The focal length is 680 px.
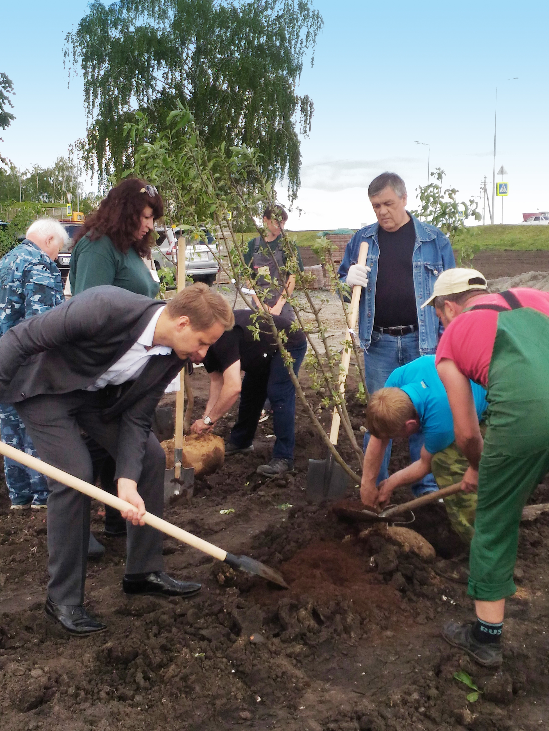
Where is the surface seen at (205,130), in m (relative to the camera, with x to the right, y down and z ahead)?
(-2.32, -7.85, 22.61)

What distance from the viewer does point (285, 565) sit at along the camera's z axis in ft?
11.1

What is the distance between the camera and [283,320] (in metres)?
4.55

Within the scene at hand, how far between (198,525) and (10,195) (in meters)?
49.6

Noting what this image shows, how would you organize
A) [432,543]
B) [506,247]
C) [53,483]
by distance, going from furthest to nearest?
1. [506,247]
2. [432,543]
3. [53,483]

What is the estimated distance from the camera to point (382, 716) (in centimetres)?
236

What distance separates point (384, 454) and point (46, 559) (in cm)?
190

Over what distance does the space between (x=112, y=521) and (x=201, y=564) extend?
0.66m

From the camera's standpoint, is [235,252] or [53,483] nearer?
[53,483]

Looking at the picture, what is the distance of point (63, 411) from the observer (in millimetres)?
2900

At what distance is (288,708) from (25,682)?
3.18 ft

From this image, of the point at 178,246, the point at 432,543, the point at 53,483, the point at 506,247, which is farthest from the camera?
the point at 506,247

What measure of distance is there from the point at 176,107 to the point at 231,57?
3.38 metres

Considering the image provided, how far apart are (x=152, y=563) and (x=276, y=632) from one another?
0.69 metres

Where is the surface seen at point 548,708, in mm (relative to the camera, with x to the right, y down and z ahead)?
(997, 1249, 2465)

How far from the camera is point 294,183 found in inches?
967

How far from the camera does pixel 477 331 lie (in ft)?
7.74

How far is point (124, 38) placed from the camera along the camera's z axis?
2241 cm

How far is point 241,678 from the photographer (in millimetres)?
2605

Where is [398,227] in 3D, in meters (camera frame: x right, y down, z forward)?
(0.75, -0.84, 4.09)

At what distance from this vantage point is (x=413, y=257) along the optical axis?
4.02 m

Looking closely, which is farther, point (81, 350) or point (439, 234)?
point (439, 234)

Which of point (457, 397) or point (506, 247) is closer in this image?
point (457, 397)
